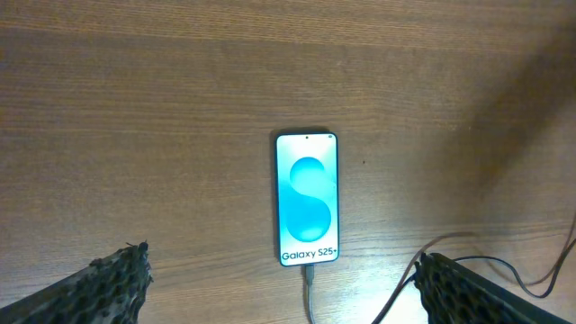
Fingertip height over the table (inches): 10
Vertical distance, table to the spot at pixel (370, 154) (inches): 0
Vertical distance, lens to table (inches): 13
